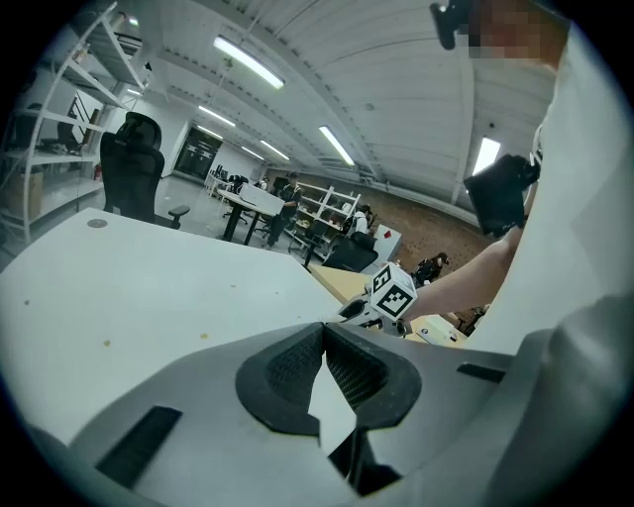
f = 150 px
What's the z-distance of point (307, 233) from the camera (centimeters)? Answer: Roughly 375.9 cm from the viewpoint.
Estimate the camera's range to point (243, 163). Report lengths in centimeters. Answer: Approximately 478.2 cm.
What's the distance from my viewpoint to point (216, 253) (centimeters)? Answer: Roughly 38.8 cm from the viewpoint.
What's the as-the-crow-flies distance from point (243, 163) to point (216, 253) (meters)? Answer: Around 6.034 m.
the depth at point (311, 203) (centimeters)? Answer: Roughly 467.2 cm from the viewpoint.
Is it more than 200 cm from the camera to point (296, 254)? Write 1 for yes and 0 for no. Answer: 1
